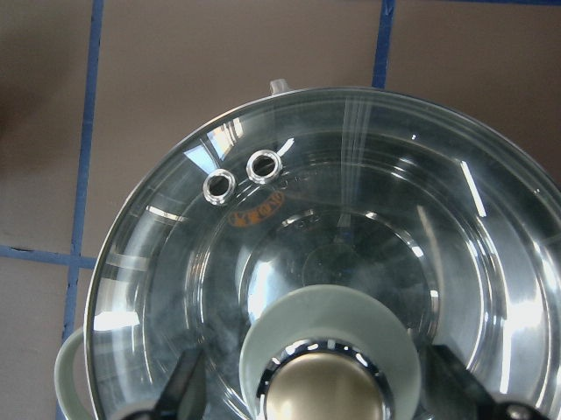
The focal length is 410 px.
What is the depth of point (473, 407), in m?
0.110
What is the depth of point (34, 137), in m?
0.357
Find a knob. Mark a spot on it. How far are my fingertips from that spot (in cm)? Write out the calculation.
Where the fingertips would meet: pixel (313, 359), depth ≈ 16.0 cm
Knob: pixel (326, 396), depth ≈ 12.5 cm
Ahead = object depth - fingertip depth = 12.5 - 16.0 = -3.5 cm
Right of the fingertips ≈ 0.2 cm
Down from the fingertips ≈ -0.1 cm
Distance = sqrt(ahead^2 + right^2 + down^2) = sqrt((-3.5)^2 + 0.2^2 + (-0.1)^2) = 3.5 cm
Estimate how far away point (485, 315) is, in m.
0.222
